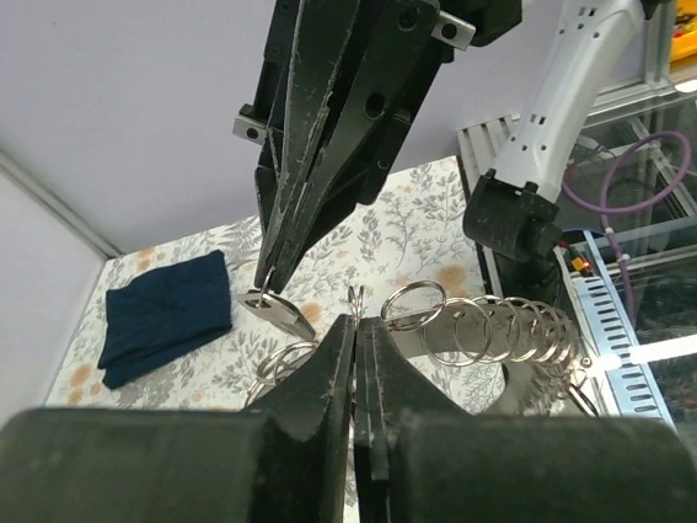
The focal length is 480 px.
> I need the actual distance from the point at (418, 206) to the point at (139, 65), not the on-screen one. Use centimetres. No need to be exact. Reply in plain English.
About 46 centimetres apart.
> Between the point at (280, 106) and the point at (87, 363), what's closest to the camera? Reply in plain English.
It looks like the point at (280, 106) is nearer.
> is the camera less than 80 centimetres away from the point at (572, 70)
yes
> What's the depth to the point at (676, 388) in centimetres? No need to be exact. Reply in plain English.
Somewhere near 43 centimetres.
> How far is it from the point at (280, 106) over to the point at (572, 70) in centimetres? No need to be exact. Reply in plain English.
Around 35 centimetres.
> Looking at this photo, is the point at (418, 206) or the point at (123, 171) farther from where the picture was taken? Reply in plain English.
The point at (123, 171) is further away.
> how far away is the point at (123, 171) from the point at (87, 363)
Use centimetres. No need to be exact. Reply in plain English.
Approximately 33 centimetres.
